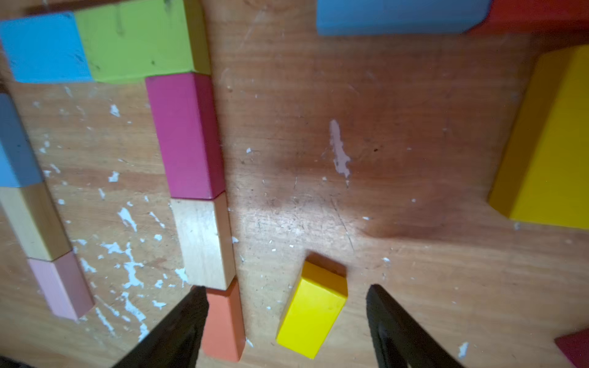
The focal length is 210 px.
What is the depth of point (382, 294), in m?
0.085
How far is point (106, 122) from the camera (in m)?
0.137
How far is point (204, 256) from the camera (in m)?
0.133
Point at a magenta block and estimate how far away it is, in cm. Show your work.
Pixel: (181, 93)
Endpoints: (158, 140), (218, 132)
Apparent size = sqrt((218 - 158)**2 + (140 - 132)**2) = 61 px
Real size ~ 3.2 cm
Distance = focal length * real size / apparent size = 210 * 3.2 / 61 = 11.0 cm
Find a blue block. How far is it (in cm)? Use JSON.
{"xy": [344, 17], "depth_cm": 8.0}
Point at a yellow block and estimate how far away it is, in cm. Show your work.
Pixel: (320, 294)
Endpoints: (290, 302), (334, 321)
Apparent size = sqrt((334 - 290)**2 + (321 - 302)**2) = 48 px
Real size ~ 2.9 cm
Distance = focal length * real size / apparent size = 210 * 2.9 / 48 = 12.7 cm
